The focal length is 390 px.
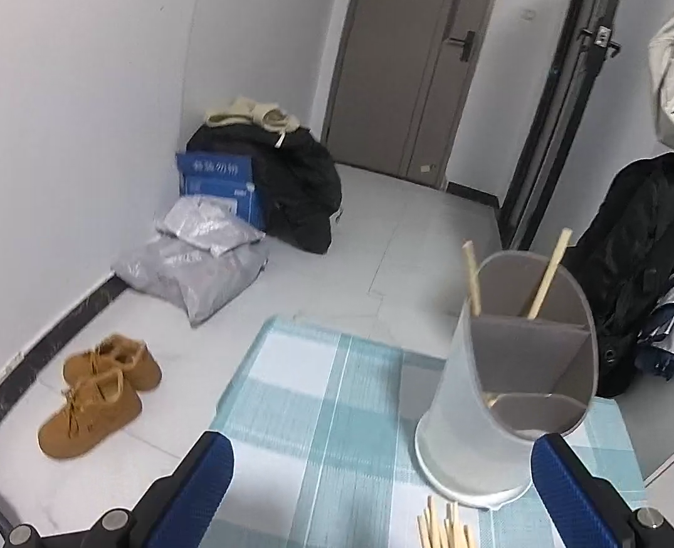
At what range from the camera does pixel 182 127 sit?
119.0cm

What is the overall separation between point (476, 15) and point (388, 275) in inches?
70.63

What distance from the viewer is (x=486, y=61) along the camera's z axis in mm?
1992

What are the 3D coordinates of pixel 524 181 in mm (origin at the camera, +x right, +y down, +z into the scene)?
(1047, -564, 1991)

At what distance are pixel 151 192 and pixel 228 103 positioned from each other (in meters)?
0.532

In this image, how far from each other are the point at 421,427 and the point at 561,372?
0.123 meters

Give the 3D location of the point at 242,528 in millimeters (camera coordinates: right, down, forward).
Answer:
(-72, 173, 221)

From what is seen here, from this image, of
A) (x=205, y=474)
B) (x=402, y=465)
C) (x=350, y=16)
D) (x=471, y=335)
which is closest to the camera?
(x=205, y=474)

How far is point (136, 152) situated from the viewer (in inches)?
39.78

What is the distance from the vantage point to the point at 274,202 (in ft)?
4.221

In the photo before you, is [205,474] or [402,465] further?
[402,465]

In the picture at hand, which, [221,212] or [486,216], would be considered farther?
[486,216]

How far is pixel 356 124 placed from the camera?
2459 millimetres

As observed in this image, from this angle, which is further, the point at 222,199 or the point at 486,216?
the point at 486,216

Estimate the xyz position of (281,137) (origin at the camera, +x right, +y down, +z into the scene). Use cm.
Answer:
(-19.2, -46.0, 123.5)

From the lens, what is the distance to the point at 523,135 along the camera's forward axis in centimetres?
212.5

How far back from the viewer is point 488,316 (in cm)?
24.2

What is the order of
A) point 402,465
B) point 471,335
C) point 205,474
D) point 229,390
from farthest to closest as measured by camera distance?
point 229,390 → point 402,465 → point 471,335 → point 205,474

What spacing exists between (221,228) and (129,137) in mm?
418

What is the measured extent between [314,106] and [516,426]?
252.1cm

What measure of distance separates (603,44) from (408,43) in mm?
1684

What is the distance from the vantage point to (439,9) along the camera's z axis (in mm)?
1920

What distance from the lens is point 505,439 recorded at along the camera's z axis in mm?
207
